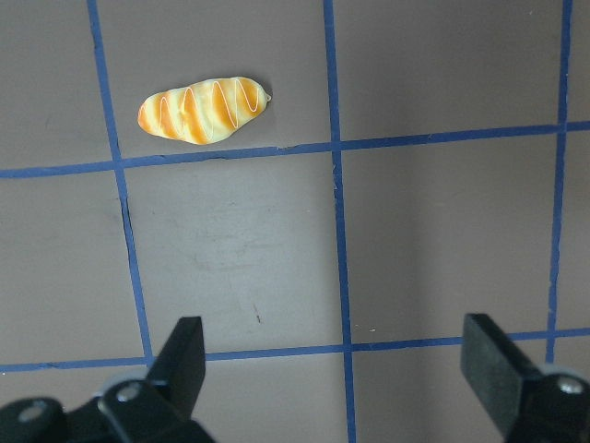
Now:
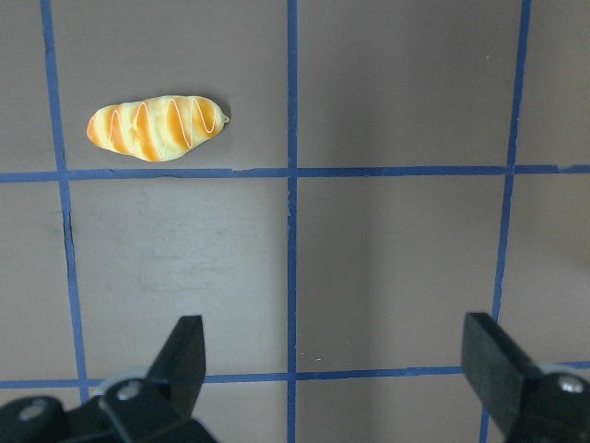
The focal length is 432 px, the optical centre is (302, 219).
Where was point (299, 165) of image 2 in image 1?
[342, 138]
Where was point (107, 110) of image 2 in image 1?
[155, 97]
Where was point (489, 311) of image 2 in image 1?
[546, 275]
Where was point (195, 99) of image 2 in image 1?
[238, 80]
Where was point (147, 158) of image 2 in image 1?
[195, 141]
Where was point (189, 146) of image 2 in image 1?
[235, 126]
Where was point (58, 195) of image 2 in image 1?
[115, 183]
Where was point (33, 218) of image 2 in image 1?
[94, 206]
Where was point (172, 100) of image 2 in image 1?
[216, 82]
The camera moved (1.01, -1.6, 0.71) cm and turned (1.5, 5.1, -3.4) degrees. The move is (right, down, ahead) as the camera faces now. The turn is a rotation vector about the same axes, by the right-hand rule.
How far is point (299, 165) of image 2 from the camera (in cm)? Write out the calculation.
Match in image 1: (342, 138)
Lens distortion: small
With the camera's turn undone = (342, 138) rotated by (-1.5, -5.1, 3.4) degrees = (308, 151)
Disparity in y = 151 - 165 = -14 px
Pixels from centre = 151 - 219 = -68 px
Depth = (focal length × move down - pixels from centre × move ahead) / disparity = (432 × (-1.6) - (-68) × 0.71) / (-14) = (-691.2 - (-48.28)) / (-14) = -642.92 / (-14) = 45.9 cm
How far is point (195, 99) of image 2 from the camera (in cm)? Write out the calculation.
Match in image 1: (238, 80)
Lens distortion: small
With the camera's turn undone = (238, 80) rotated by (-1.5, -5.1, 3.4) degrees = (207, 85)
Disparity in y = 85 - 99 = -14 px
Pixels from centre = 85 - 219 = -134 px
Depth = (focal length × move down - pixels from centre × move ahead) / disparity = (432 × (-1.6) - (-134) × 0.71) / (-14) = (-691.2 - (-95.14)) / (-14) = -596.06 / (-14) = 42.6 cm
